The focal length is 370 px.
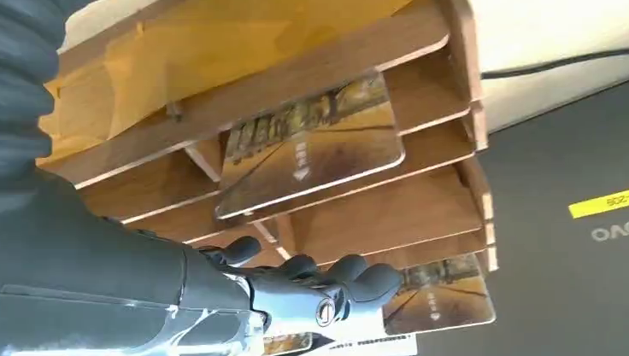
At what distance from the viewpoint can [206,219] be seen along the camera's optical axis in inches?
6.85

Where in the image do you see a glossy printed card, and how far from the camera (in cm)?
(312,144), 10.3 cm

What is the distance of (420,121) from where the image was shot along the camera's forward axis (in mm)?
125

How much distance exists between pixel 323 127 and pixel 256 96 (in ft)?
0.100

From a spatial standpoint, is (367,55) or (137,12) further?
(137,12)

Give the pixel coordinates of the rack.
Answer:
[372,211]

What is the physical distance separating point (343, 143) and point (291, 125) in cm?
2.2

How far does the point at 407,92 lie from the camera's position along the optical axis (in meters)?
0.132

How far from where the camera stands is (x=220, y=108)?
127 millimetres

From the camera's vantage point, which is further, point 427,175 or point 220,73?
point 427,175

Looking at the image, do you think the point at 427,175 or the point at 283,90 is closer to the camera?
the point at 283,90

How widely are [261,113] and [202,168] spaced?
0.114 ft

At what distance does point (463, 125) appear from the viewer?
0.142 metres

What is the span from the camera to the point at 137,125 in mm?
141

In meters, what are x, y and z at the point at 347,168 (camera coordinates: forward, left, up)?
(0.093, -0.008, 0.002)

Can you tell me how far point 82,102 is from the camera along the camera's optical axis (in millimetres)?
151

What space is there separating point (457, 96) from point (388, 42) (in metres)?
0.031

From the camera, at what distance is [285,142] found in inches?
4.28

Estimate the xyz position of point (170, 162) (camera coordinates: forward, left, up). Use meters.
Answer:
(0.161, 0.064, 0.007)
